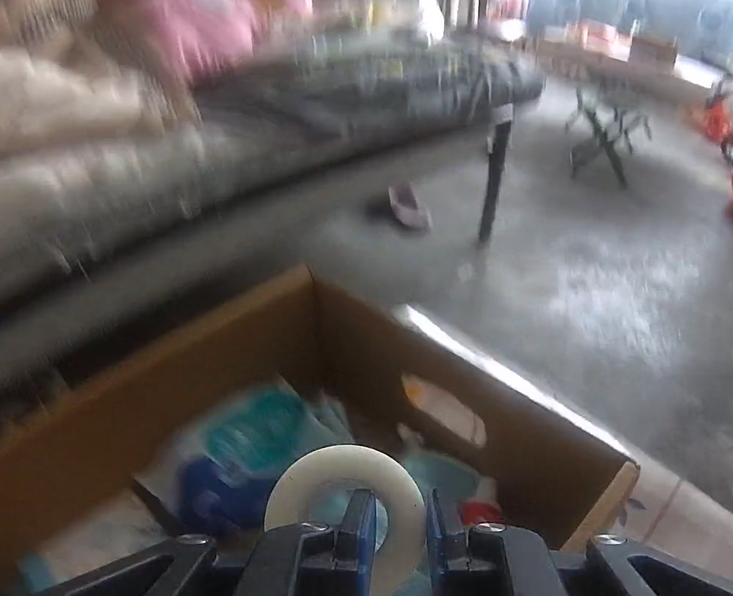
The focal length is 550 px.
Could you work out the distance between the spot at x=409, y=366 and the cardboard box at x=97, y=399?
roughly 206 millimeters
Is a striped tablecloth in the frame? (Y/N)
N
